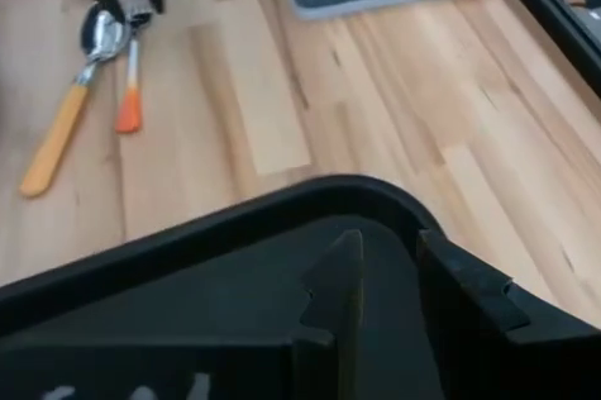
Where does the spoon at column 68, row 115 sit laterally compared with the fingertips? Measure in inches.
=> left by 9.2 inches
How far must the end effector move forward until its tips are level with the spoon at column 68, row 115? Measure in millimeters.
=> approximately 215 millimeters
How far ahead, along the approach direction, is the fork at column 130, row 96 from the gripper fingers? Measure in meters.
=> approximately 0.236 meters
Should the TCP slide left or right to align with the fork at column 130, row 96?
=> left
